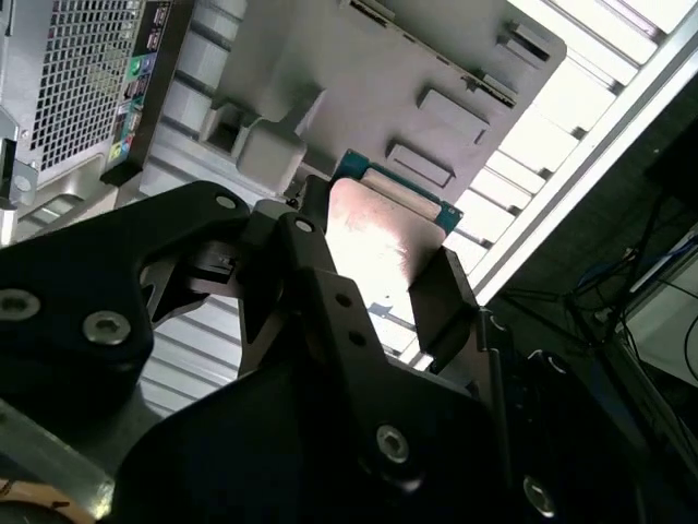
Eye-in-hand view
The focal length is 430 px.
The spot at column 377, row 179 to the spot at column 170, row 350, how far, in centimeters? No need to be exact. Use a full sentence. The estimated distance from the spot at column 170, row 350 to the spot at column 377, row 179 is 43 centimeters.
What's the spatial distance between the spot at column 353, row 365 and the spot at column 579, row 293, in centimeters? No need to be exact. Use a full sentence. Going straight from the spot at column 353, row 365 to the spot at column 579, row 293 covers 136 centimeters.
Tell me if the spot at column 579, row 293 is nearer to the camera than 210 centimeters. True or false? true
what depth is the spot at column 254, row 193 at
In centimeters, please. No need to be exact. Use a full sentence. From where the picture was taken, the spot at column 254, row 193 is about 39 centimeters away.
